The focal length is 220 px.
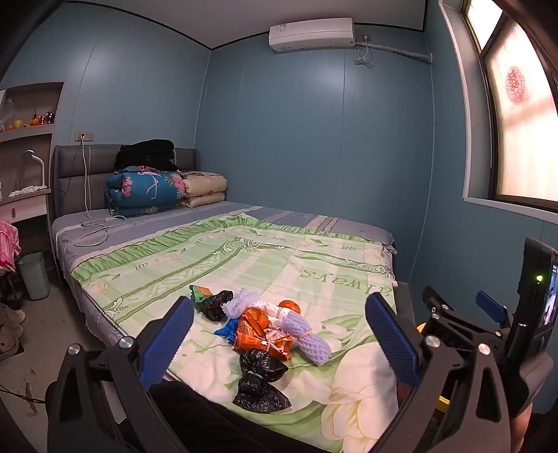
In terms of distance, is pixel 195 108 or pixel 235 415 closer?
pixel 235 415

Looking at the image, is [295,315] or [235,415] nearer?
[235,415]

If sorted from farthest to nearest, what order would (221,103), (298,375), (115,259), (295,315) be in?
(221,103)
(115,259)
(295,315)
(298,375)

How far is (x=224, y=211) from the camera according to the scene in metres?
1.842

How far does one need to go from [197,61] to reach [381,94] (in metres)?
2.358

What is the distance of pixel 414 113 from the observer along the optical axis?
1381mm

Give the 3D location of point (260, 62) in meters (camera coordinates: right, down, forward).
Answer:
(-0.218, -2.029, 1.868)

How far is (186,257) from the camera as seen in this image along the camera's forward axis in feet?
2.721

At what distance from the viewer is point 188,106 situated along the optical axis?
86.61 inches

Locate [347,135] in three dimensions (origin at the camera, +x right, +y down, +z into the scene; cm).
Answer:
(61.4, -92.4, 171.6)

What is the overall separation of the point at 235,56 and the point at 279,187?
189.2 centimetres

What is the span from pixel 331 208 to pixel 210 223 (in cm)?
111.5

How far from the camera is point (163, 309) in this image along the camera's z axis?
0.470 meters

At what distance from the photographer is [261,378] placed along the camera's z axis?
0.991 feet

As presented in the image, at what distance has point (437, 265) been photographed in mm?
1061

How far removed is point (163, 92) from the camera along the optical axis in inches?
70.06

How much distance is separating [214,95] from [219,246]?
7.577 feet
